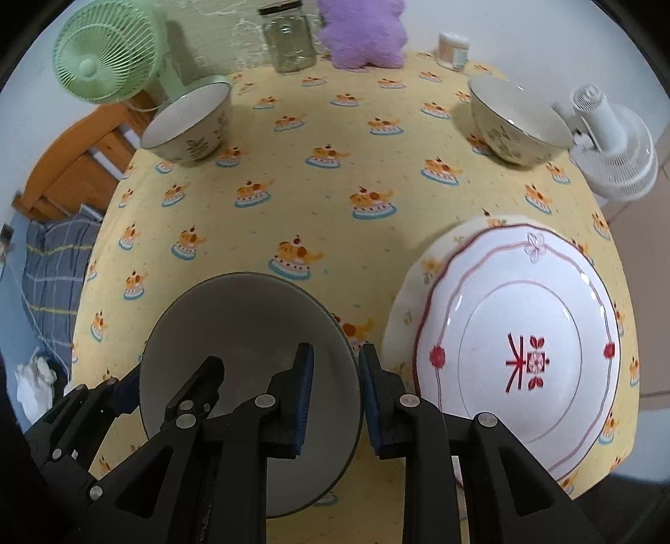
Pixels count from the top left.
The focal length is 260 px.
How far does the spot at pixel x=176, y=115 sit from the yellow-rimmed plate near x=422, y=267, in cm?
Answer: around 34.8 centimeters
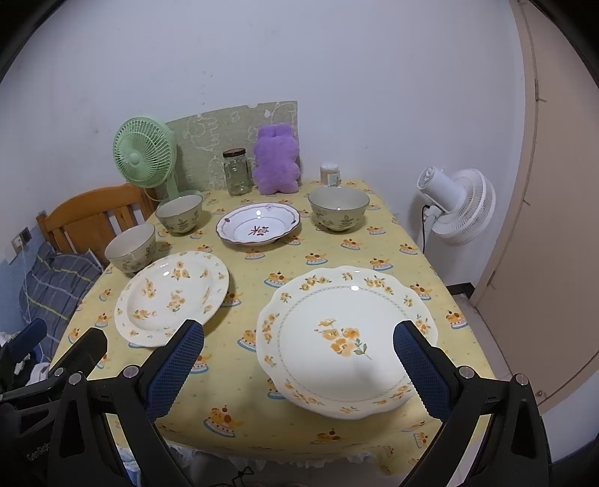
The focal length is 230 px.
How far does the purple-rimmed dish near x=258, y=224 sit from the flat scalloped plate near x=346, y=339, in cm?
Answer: around 33.6 centimeters
